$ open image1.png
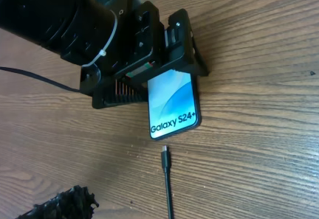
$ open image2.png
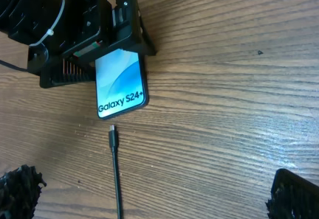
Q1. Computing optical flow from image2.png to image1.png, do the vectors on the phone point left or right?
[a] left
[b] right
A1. b

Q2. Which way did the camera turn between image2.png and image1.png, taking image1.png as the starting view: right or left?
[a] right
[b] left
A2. a

